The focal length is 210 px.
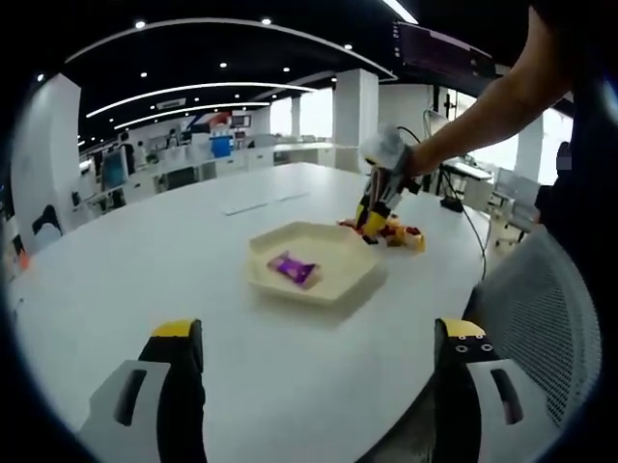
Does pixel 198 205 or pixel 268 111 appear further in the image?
pixel 268 111

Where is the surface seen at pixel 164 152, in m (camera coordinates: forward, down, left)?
(1.692, -0.912, 1.713)

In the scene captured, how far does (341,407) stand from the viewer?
14.0cm

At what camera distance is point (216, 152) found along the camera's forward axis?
2195 millimetres

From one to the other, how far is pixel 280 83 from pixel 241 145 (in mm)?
2526

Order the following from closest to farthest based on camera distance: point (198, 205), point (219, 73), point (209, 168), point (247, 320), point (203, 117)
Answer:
point (247, 320) → point (198, 205) → point (209, 168) → point (219, 73) → point (203, 117)

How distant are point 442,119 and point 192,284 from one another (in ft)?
4.064

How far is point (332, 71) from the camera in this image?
389.7cm

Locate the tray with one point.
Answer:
(338, 287)

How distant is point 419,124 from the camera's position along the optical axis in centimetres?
386.6

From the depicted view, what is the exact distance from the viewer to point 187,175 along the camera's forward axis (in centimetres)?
263.2

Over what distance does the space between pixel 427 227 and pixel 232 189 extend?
738 millimetres

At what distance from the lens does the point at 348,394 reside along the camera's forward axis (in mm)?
152

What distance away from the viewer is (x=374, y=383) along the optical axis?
0.531ft

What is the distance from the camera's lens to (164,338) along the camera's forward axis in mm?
71

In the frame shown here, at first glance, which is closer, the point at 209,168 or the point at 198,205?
the point at 198,205

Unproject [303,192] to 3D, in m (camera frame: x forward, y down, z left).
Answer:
(0.730, -0.150, 0.047)

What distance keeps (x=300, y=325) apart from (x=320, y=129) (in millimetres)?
5666
